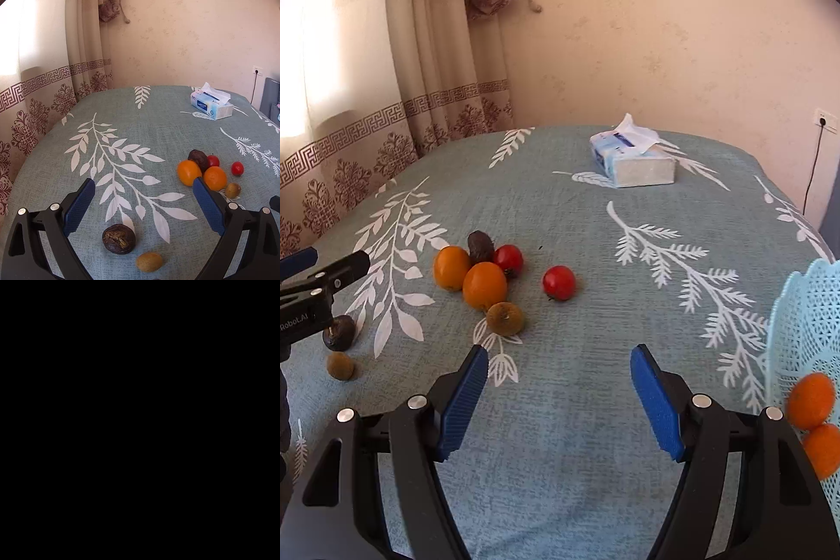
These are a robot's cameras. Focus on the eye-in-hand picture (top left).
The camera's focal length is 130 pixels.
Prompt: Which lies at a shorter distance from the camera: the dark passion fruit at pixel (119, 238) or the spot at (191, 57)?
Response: dark passion fruit at pixel (119, 238)

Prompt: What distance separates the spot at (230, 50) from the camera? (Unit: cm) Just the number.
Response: 81.1

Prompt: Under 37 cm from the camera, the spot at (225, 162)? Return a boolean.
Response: true

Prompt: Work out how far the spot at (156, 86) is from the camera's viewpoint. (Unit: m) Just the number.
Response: 0.509

